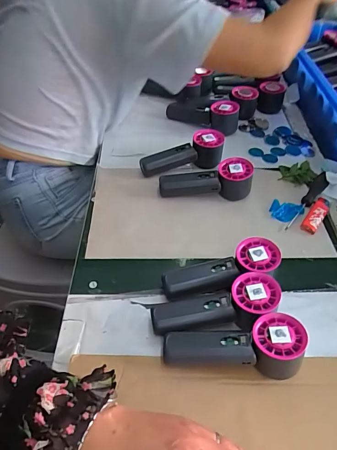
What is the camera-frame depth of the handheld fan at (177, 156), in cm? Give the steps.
Edge pixels: (140, 159), (223, 147)
Real size across the view ≈ 15.6 cm
Size in the image = √((223 - 140)² + (159 - 147)²) = 84 px
Focal length ≈ 360 px
Depth = focal length × real size / size in the image = 360 × 15.6 / 84 = 66.9 cm
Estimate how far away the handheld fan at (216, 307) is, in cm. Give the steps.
Edge pixels: (155, 334), (280, 287)
Real size across the view ≈ 16.3 cm
Size in the image = √((280 - 155)² + (334 - 287)²) = 134 px
Depth = focal length × real size / size in the image = 360 × 16.3 / 134 = 43.8 cm
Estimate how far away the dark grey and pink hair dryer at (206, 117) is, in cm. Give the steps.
Edge pixels: (167, 105), (237, 127)
Real size across the view ≈ 15.6 cm
Size in the image = √((237 - 167)² + (127 - 105)²) = 73 px
Depth = focal length × real size / size in the image = 360 × 15.6 / 73 = 76.9 cm
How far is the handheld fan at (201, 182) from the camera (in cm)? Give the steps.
Edge pixels: (158, 179), (252, 178)
Real size across the view ≈ 15.8 cm
Size in the image = √((252 - 158)² + (179 - 178)²) = 94 px
Depth = focal length × real size / size in the image = 360 × 15.8 / 94 = 60.5 cm
